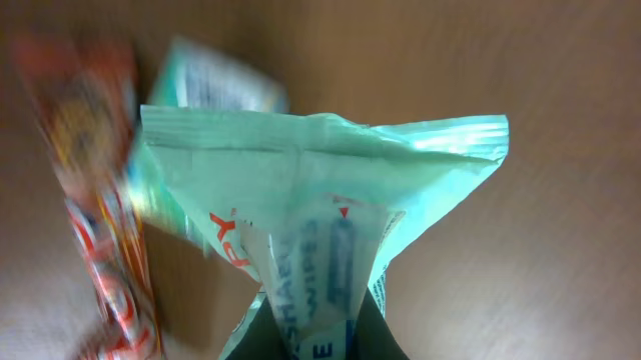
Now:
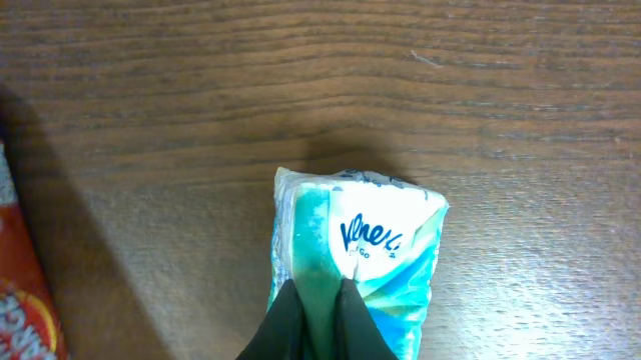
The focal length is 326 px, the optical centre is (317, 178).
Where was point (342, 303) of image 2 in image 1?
on the gripper
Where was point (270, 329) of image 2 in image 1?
on the gripper
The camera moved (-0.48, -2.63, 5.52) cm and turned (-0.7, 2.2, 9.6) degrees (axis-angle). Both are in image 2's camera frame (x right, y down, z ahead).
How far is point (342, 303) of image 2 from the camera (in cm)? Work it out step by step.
In image 1: it moves with the camera, so can't triangulate
Depth ≈ 7.7 cm
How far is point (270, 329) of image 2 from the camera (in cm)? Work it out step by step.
In image 1: it moves with the camera, so can't triangulate
Depth ≈ 6.5 cm
